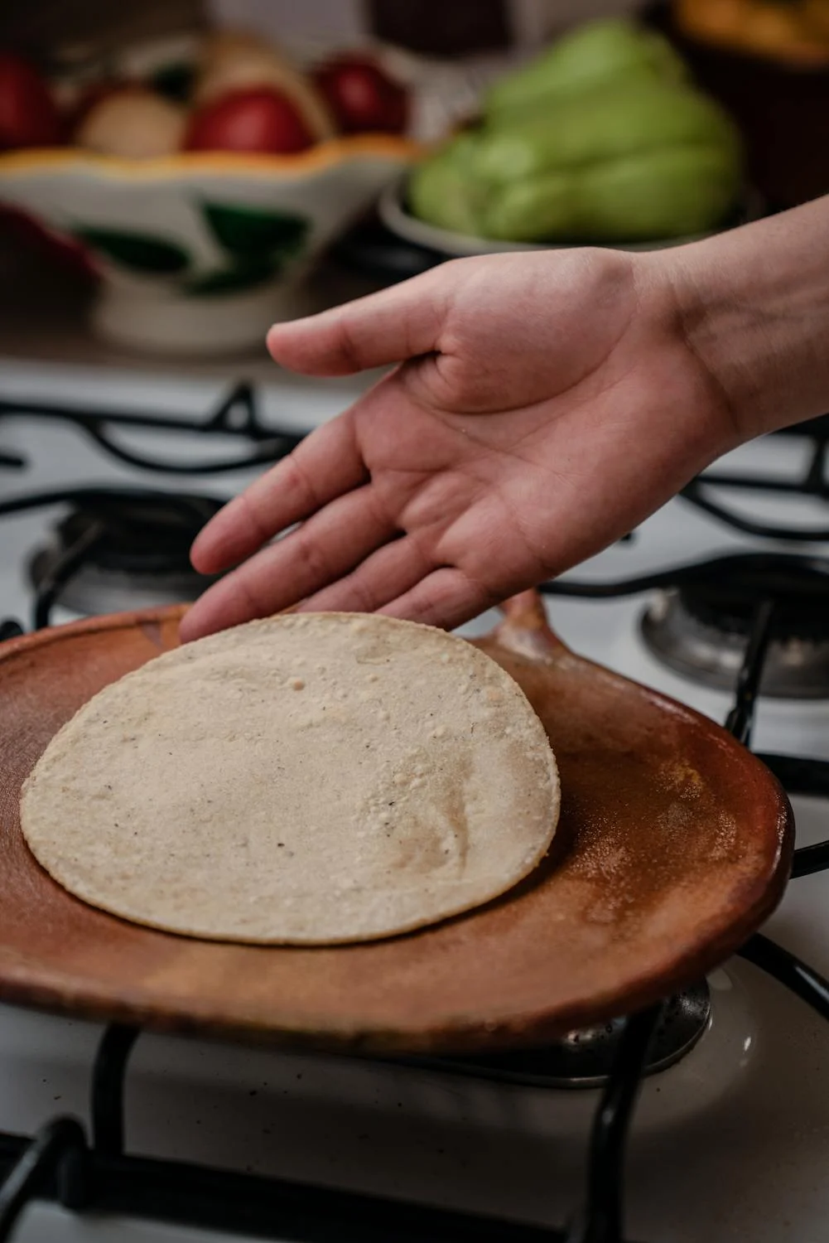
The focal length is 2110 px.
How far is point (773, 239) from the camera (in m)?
0.747
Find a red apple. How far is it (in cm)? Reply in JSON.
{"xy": [248, 124], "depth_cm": 101.1}
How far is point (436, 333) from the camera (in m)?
0.754
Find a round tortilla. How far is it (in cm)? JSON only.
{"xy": [297, 785], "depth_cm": 67.1}
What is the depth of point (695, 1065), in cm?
65.7
